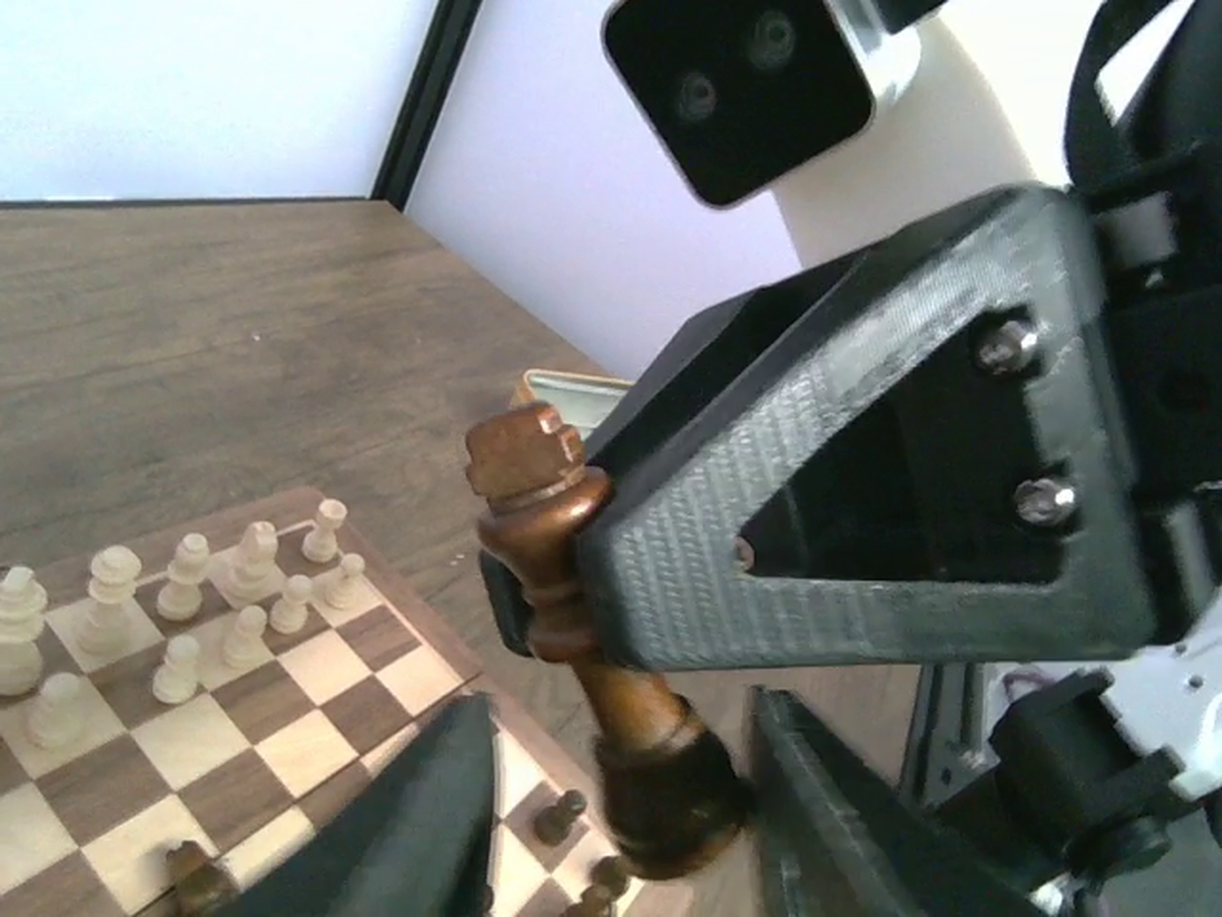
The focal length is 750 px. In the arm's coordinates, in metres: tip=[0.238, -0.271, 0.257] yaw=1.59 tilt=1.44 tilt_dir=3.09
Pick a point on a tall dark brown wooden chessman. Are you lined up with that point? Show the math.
Tall dark brown wooden chessman: pixel (673, 788)
Where the gripper would land, going straight down: (623, 737)
Gap right in the picture ≈ 0.001 m
Gap up in the picture ≈ -0.012 m
Picture right, in the arm's axes = (cos(yaw), sin(yaw)) = (cos(1.59), sin(1.59)) = (-0.019, 1.000)
Picture up, in the arm's axes = (-sin(yaw), cos(yaw)) = (-1.000, -0.019)
Move = gap right × picture right + gap up × picture up = 0.001 × (-0.019, 1.000) + (-0.012) × (-1.000, -0.019) = (0.012, 0.001) m
Target = tip + move = (0.238, -0.271) + (0.012, 0.001) = (0.250, -0.270) m
Distance to move = √(0.012² + 0.001²) = 0.012 m
Lined up (within 0.02 m)? 0.012 < 0.02, so yes
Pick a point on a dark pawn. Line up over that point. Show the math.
Dark pawn: pixel (554, 822)
Where the gripper would land, going straight down: (623, 737)
Gap right in the picture ≈ 0.082 m (as if seen from straight overhead; perspective puts the point's pixel left of the landing spot)
Gap up in the picture ≈ 0.122 m (as if seen from straight overhead; perspective puts the point's pixel below the landing spot)
Picture right, in the arm's axes = (cos(yaw), sin(yaw)) = (cos(1.59), sin(1.59)) = (-0.019, 1.000)
Picture up, in the arm's axes = (-sin(yaw), cos(yaw)) = (-1.000, -0.019)
Move = gap right × picture right + gap up × picture up = 0.082 × (-0.019, 1.000) + 0.122 × (-1.000, -0.019) = (-0.124, 0.080) m
Target = tip + move = (0.238, -0.271) + (-0.124, 0.080) = (0.114, -0.191) m
Distance to move = √((-0.124)² + 0.080²) = 0.148 m
Lined up before moving (within 0.02 m)? 0.148 ≥ 0.02, so no
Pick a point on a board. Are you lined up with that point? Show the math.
Board: pixel (243, 768)
Where the gripper would land, going straight down: (623, 737)
Gap right in the picture ≈ -0.044 m
Gap up in the picture ≈ 0.113 m (as if seen from straight overhead; perspective puts the point's pixel below the landing spot)
Picture right, in the arm's axes = (cos(yaw), sin(yaw)) = (cos(1.59), sin(1.59)) = (-0.019, 1.000)
Picture up, in the arm's axes = (-sin(yaw), cos(yaw)) = (-1.000, -0.019)
Move = gap right × picture right + gap up × picture up = -0.044 × (-0.019, 1.000) + 0.113 × (-1.000, -0.019) = (-0.112, -0.046) m
Target = tip + move = (0.238, -0.271) + (-0.112, -0.046) = (0.126, -0.317) m
Distance to move = √((-0.112)² + (-0.046)²) = 0.121 m
Lined up (within 0.02 m)? 0.121 ≥ 0.02, so no
